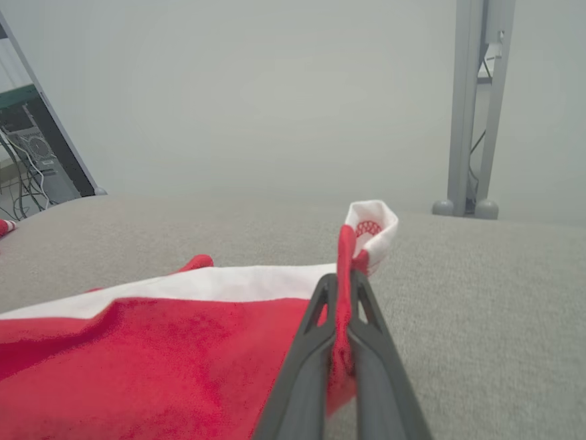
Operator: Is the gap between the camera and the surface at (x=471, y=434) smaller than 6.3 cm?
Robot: no
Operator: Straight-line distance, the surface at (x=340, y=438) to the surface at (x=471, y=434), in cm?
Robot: 6.4 cm
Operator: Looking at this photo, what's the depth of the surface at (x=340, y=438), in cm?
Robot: 14.6 cm
